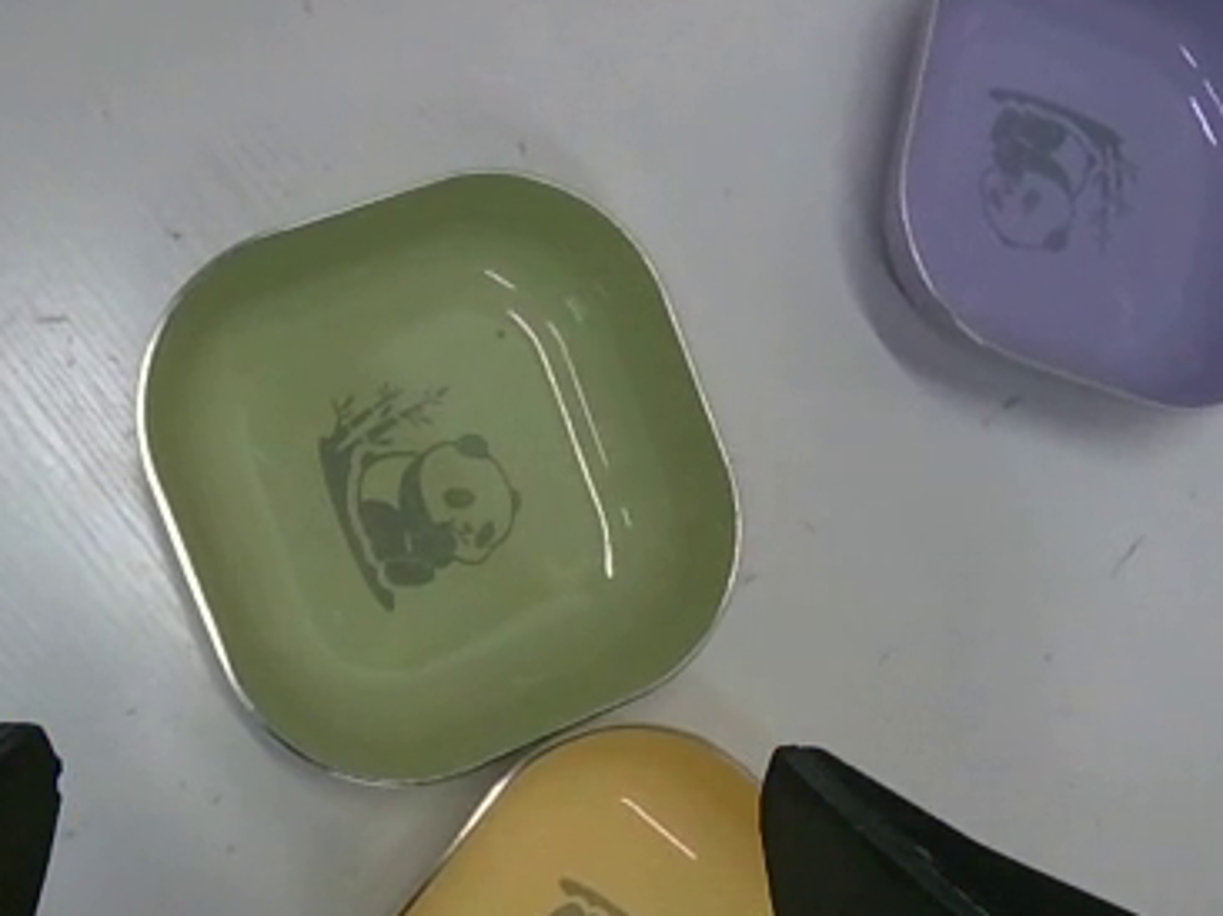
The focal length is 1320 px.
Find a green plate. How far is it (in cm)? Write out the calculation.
Position in the image: (436, 463)
Edges: (342, 214), (538, 737)
Span in the image = sqrt((538 - 342)^2 + (737 - 214)^2) = 559 px
Actual span: about 14.2 cm
Depth = focal length * actual span / span in the image = 1320 * 14.2 / 559 = 33.5 cm
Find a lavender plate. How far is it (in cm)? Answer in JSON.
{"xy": [1117, 152], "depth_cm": 41.7}
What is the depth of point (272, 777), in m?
0.352
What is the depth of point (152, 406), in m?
0.317
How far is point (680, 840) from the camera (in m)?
0.375
